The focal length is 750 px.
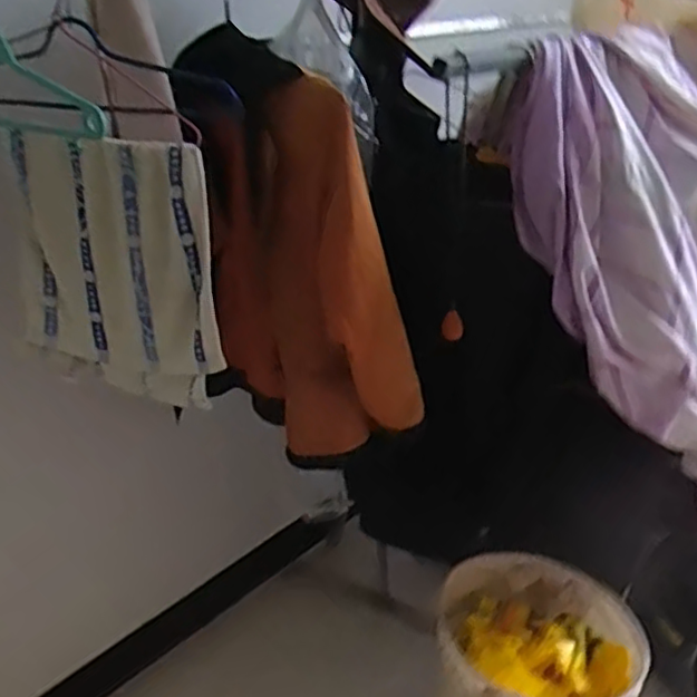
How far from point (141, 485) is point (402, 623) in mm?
793

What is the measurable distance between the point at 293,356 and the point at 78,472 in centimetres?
42.2

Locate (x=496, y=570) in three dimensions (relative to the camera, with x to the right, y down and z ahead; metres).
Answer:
(0.280, 0.419, 1.411)

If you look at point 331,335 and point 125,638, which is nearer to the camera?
point 331,335

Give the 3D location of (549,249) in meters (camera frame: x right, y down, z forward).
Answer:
(0.294, -0.145, 1.096)

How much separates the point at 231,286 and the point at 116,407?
0.928 feet

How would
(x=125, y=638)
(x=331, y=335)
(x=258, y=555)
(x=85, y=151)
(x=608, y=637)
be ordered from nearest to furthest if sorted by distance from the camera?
(x=85, y=151) < (x=331, y=335) < (x=608, y=637) < (x=125, y=638) < (x=258, y=555)

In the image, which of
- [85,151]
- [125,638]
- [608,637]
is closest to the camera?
[85,151]

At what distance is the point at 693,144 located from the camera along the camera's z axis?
1.199m

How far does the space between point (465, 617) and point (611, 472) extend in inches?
15.44

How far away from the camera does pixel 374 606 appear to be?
1793 mm

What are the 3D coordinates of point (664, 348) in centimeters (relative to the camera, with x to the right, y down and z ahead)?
(46.0, 0.0, 108.9)

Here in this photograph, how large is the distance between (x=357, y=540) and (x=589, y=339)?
93.2cm

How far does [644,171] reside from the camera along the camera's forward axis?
1.104 metres

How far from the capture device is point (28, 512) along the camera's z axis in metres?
1.233

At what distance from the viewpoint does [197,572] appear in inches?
63.38

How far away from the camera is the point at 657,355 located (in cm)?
109.3

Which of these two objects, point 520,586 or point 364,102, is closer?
point 364,102

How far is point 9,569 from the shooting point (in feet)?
4.163

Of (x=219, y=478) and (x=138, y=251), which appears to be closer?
(x=138, y=251)

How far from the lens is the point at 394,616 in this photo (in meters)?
1.802

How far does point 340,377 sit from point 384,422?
0.096 meters

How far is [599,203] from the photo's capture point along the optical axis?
3.576 feet
